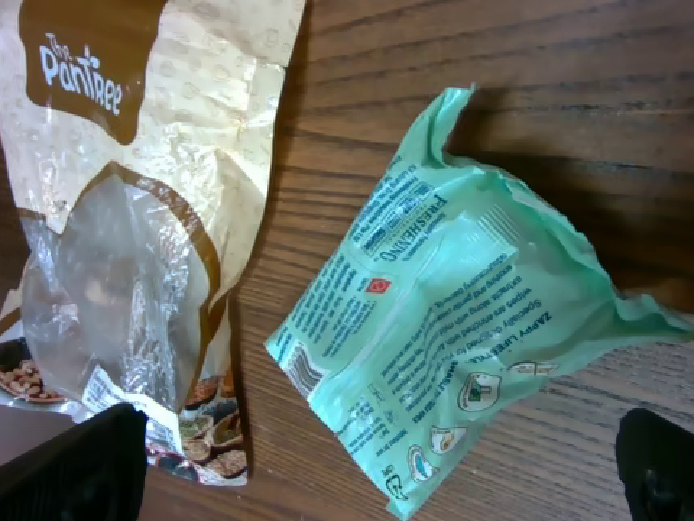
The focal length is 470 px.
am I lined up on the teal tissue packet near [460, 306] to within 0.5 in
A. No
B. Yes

A

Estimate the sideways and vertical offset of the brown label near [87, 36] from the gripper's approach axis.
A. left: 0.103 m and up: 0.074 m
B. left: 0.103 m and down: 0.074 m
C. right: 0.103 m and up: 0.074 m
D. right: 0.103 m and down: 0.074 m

A

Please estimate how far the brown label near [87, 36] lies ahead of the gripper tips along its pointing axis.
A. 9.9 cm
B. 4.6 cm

A

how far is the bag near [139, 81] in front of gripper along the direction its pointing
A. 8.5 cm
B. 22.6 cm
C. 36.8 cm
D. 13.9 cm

A

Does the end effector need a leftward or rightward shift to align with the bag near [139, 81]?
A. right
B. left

B

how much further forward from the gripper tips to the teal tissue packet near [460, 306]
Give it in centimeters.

1.8 cm

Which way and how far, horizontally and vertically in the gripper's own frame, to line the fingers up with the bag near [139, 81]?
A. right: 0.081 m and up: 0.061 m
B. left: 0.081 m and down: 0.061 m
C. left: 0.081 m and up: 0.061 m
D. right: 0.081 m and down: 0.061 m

C

